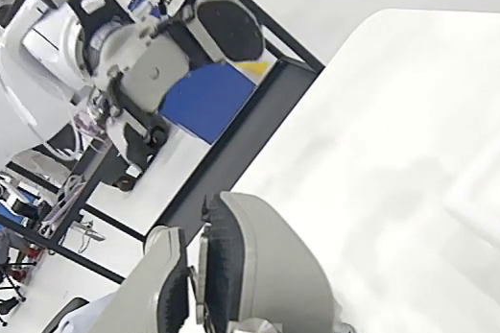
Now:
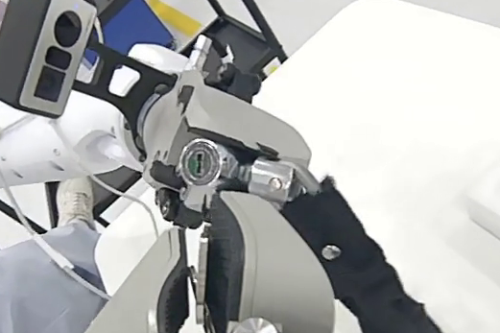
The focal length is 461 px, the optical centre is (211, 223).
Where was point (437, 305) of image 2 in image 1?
[430, 321]
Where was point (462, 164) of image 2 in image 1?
[456, 167]
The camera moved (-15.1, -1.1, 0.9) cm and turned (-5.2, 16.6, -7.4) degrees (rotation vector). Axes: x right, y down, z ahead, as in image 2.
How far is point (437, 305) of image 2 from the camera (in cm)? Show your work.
Same point in image 1: (430, 321)
Lens distortion: too large to triangulate
Depth ≈ 41.1 cm
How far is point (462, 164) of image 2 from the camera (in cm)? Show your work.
Same point in image 1: (456, 167)
Lens distortion: too large to triangulate
Depth ≈ 46.7 cm
